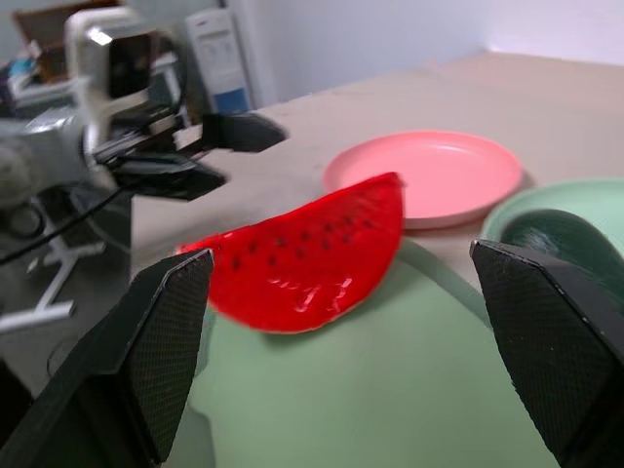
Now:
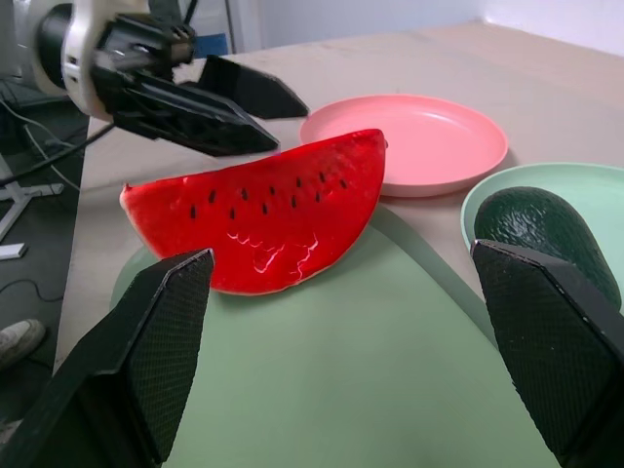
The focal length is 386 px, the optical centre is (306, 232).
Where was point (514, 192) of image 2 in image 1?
[532, 214]
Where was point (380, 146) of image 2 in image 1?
[399, 187]
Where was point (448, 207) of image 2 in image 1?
[470, 234]
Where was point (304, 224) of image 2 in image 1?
[336, 264]
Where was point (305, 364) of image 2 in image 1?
[349, 393]
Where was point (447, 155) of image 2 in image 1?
[464, 184]
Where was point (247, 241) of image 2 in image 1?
[286, 284]
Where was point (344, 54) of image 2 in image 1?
[357, 98]
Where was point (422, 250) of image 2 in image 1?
[449, 277]
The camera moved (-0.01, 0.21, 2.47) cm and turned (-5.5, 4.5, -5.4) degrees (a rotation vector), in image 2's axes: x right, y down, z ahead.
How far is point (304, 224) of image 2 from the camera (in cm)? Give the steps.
In image 1: (336, 264)
Lens distortion: small
Without the rotation = (336, 264) rotated by (5.5, -4.5, 5.4) degrees = (304, 228)
Disparity in y = 228 − 224 = 4 px, too small to triangulate
Depth by eye ≈ 22.8 cm
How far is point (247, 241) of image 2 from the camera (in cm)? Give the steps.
In image 1: (286, 284)
Lens distortion: small
Without the rotation = (286, 284) rotated by (5.5, -4.5, 5.4) degrees = (253, 243)
Disparity in x = 253 − 247 = 6 px, too small to triangulate
Depth by eye ≈ 21.7 cm
